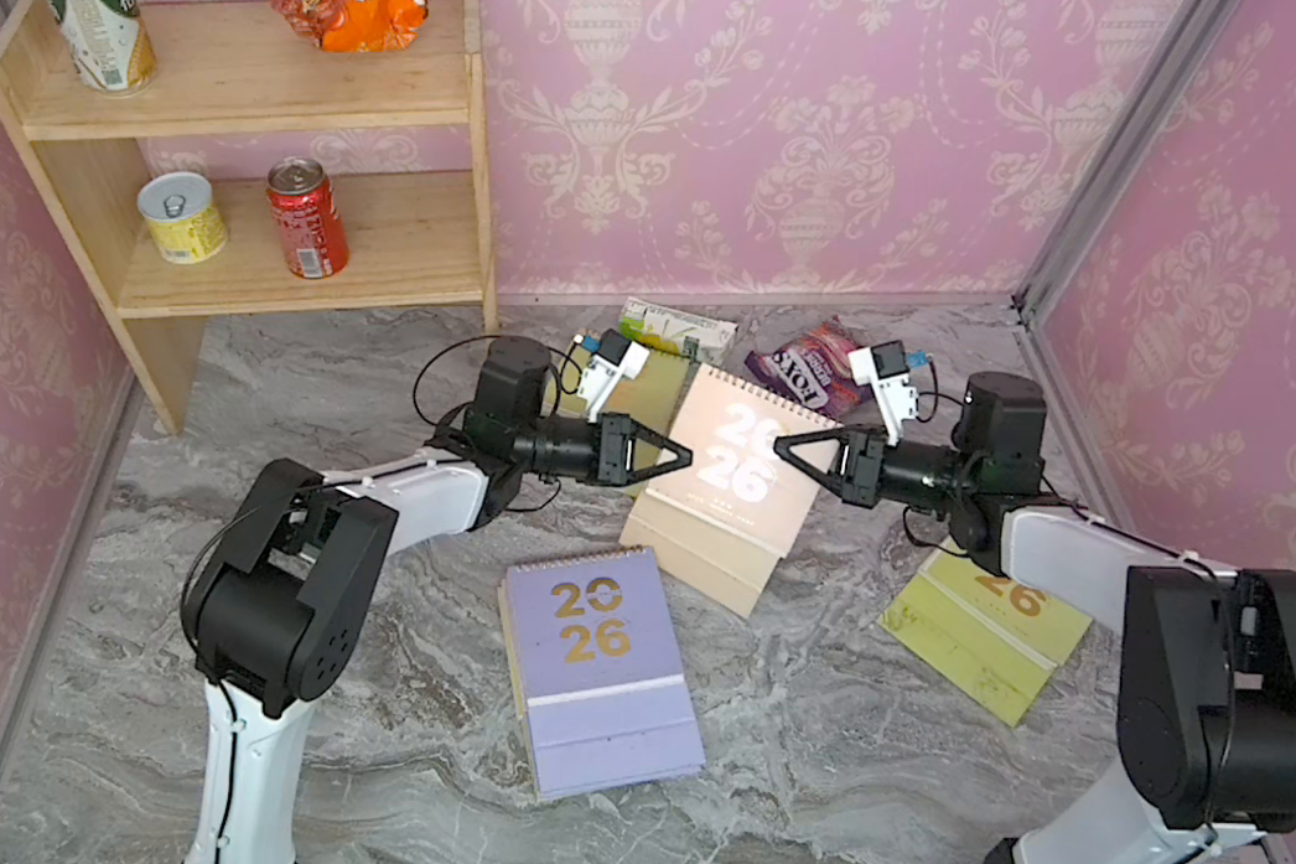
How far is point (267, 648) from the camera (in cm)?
54.6
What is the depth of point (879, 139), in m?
1.072
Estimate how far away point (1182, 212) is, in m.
0.987
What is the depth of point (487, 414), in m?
0.798
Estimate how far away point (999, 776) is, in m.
0.848
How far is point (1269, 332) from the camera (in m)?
0.875
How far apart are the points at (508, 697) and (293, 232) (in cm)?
49.8
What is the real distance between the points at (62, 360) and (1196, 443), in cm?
124.9
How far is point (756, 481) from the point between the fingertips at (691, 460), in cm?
6.4
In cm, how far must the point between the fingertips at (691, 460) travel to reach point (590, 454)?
10.8
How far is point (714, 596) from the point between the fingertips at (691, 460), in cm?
14.6
